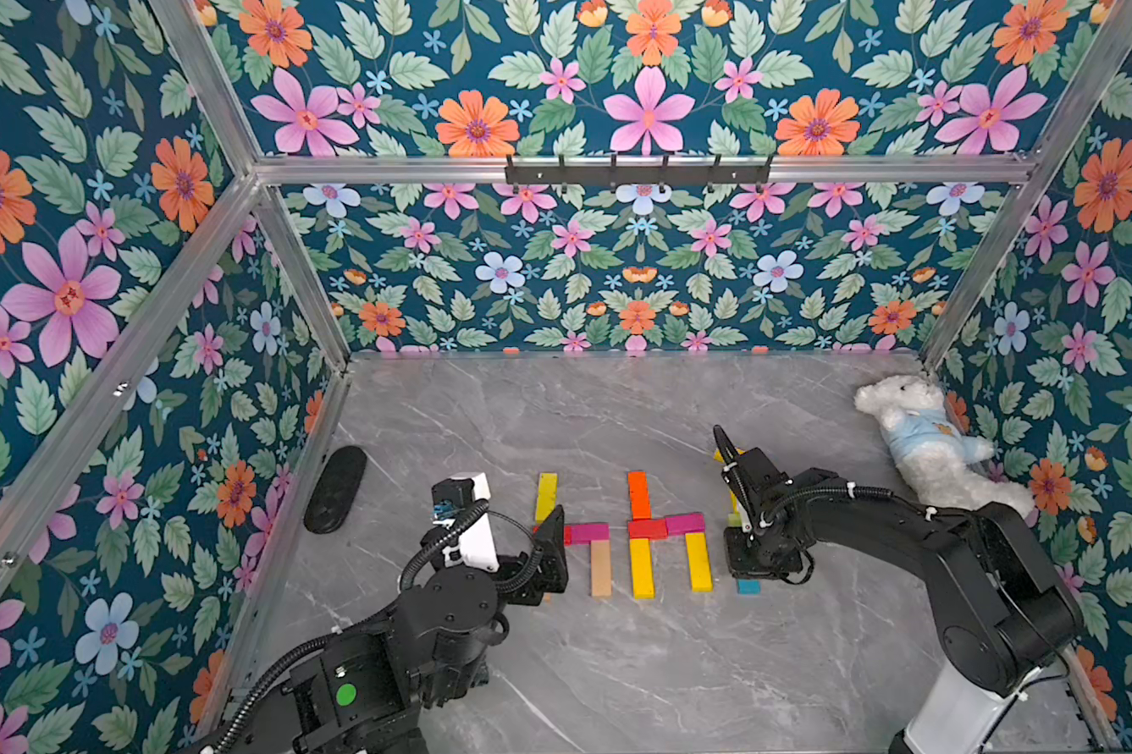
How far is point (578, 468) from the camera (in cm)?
106.1
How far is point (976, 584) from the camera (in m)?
0.49
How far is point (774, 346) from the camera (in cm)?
126.2
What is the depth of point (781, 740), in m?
0.80
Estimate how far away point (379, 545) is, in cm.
97.7
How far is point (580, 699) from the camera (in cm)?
82.8
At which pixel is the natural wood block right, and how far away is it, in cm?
(602, 551), 95.3 cm
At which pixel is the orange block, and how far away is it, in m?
(639, 489), 1.026 m
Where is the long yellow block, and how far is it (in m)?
(548, 487), 1.025 m
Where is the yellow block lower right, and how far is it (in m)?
(640, 551), 0.952 m
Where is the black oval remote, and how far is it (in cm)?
(330, 503), 98.0 cm
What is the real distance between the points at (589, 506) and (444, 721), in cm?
37.3
